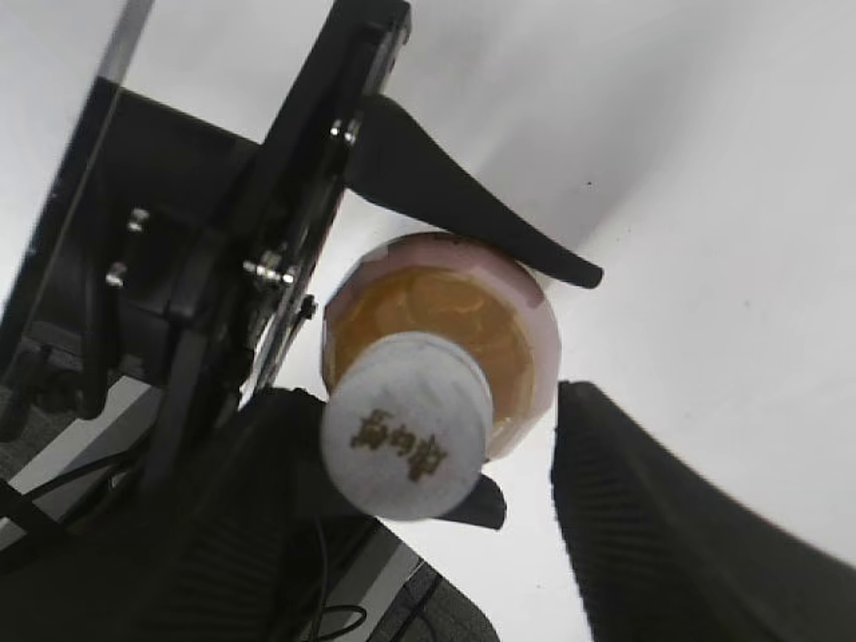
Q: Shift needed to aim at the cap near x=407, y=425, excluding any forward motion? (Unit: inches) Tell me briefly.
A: 0.1 inches left and 0.5 inches up, roughly.
